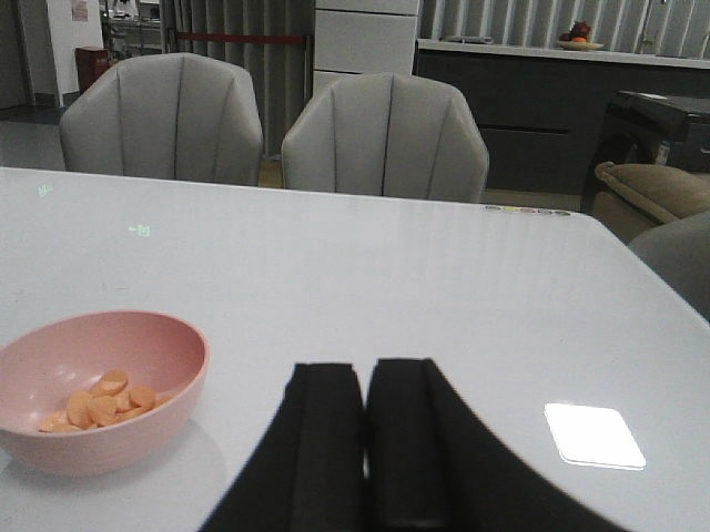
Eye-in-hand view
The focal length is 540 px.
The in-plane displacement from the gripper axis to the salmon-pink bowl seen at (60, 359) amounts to 0.20 m to the left and 0.13 m down.
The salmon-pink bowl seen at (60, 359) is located 0.33 m from the end effector's fingertips.
